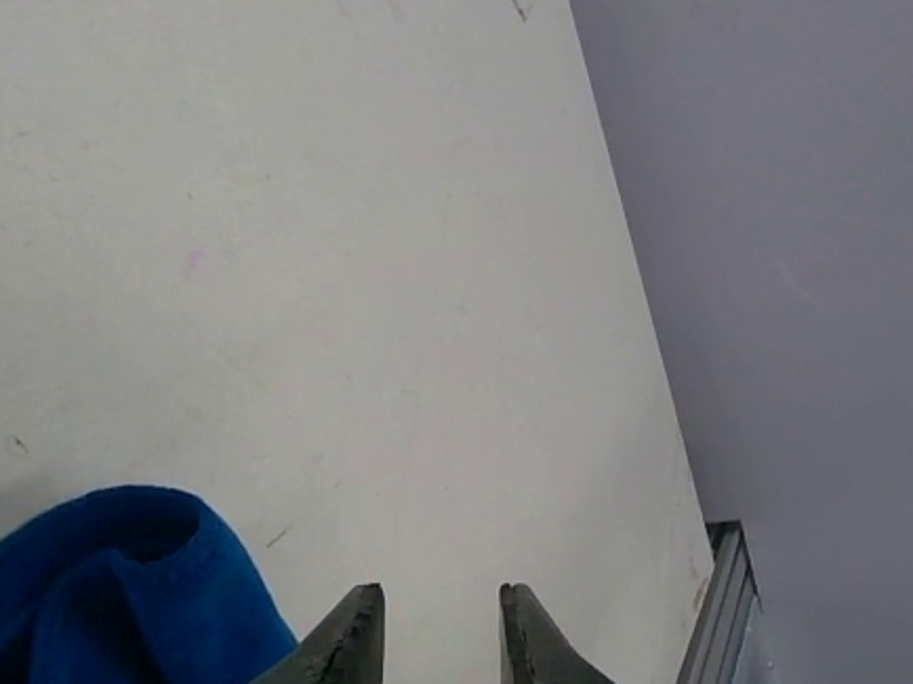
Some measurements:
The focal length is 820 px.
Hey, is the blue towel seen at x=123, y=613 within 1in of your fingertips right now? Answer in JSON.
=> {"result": false}
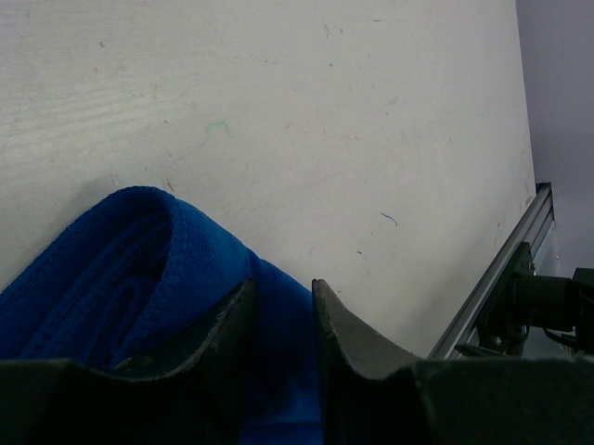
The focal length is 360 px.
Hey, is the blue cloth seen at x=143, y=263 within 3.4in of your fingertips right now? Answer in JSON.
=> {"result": true}
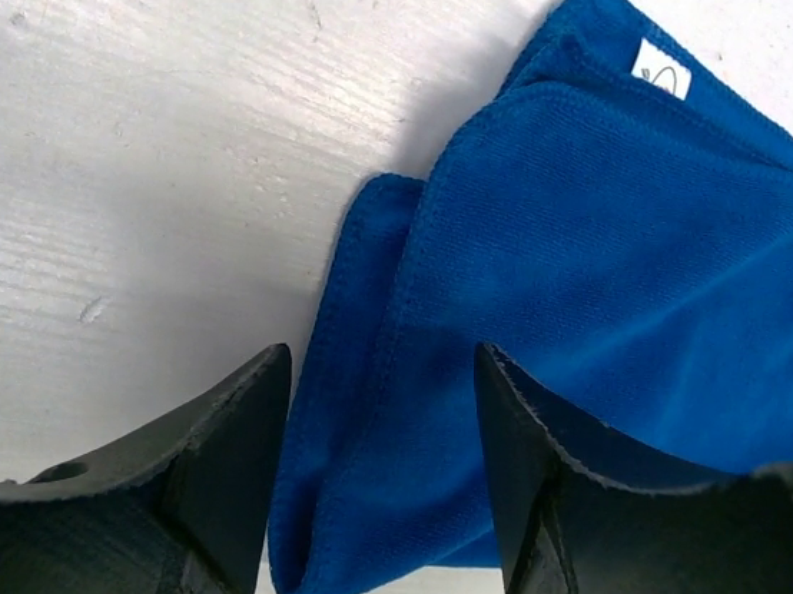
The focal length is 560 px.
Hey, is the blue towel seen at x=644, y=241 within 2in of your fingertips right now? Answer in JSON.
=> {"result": false}
